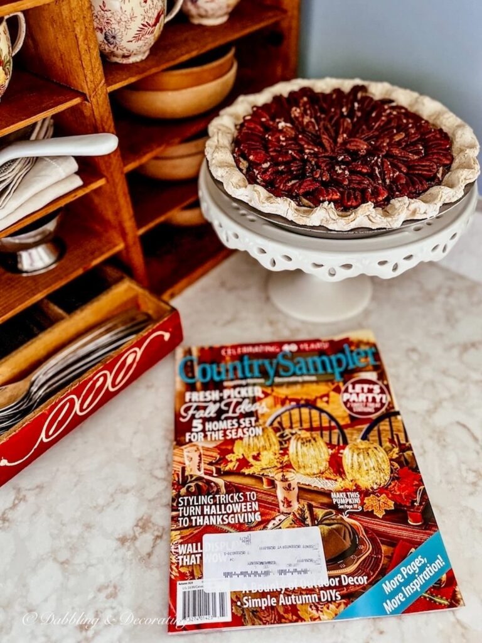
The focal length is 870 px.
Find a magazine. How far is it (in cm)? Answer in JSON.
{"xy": [297, 489], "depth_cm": 80.7}
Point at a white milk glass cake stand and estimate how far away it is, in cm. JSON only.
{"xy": [329, 260], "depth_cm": 81.7}
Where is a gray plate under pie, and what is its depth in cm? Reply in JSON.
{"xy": [326, 230], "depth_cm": 79.1}
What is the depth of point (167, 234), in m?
1.063
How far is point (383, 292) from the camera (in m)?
1.006
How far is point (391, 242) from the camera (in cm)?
82.1
